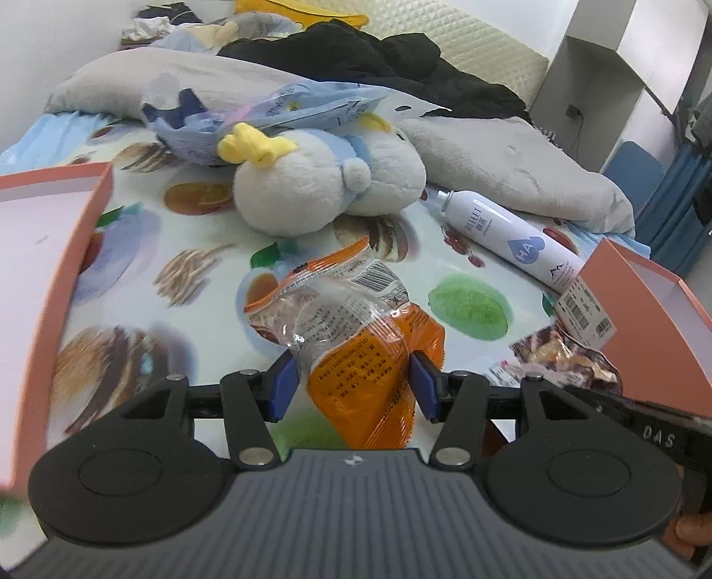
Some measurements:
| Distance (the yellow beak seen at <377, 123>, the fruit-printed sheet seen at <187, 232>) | 22.2 cm |
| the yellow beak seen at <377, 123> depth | 32.9 cm |
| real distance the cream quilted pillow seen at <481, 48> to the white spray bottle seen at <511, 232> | 168.5 cm |
